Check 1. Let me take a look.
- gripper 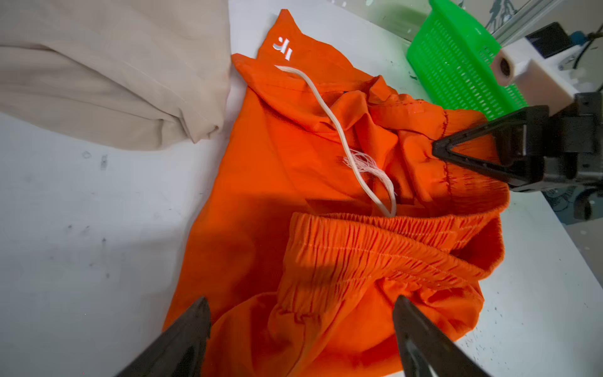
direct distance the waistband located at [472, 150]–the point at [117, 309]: 32 cm.
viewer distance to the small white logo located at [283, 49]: 28 cm.
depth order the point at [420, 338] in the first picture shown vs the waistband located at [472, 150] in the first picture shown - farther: The waistband located at [472, 150] in the first picture shown.
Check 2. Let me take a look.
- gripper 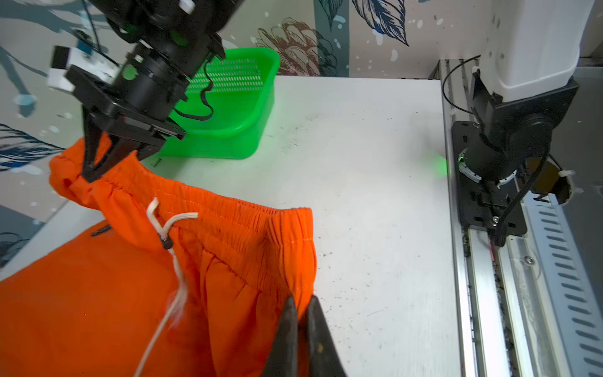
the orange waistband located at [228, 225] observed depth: 19 cm.
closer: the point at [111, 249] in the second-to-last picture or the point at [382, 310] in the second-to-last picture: The point at [111, 249] in the second-to-last picture.
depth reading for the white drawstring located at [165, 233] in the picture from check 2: 25 cm.
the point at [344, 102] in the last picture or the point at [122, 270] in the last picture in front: The point at [122, 270] in the last picture.
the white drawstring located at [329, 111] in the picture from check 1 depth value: 23 cm.
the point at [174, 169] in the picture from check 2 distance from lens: 45 cm.
